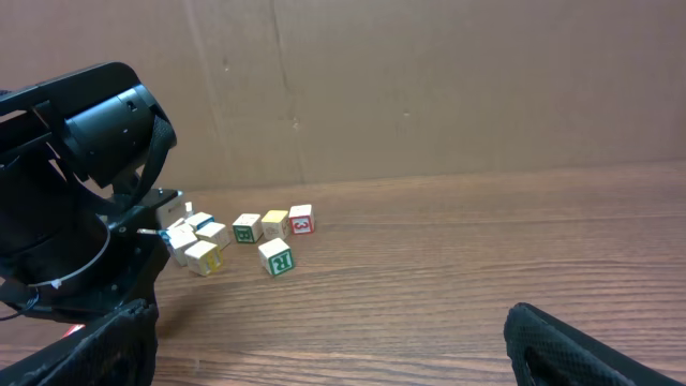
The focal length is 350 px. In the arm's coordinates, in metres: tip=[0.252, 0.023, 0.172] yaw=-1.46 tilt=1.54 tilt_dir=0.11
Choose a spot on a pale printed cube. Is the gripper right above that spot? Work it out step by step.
Pale printed cube: pixel (277, 261)
Where the gripper would land: below the image
Offset right in the image ≈ -0.096 m
Offset up in the image ≈ 0.259 m
Image right, in the arm's axes = (cos(yaw), sin(yaw)) = (cos(-1.46), sin(-1.46)) = (0.111, -0.994)
Image up, in the arm's axes = (-sin(yaw), cos(yaw)) = (0.994, 0.111)
Move = offset right × image right + offset up × image up = -0.096 × (0.111, -0.994) + 0.259 × (0.994, 0.111) = (0.247, 0.124) m
Goal = tip + move = (0.252, 0.023) + (0.247, 0.124) = (0.499, 0.147) m
Length of the move = √(0.247² + 0.124²) = 0.276 m
Lined up (within 0.02 m)? 0.276 ≥ 0.02, so no
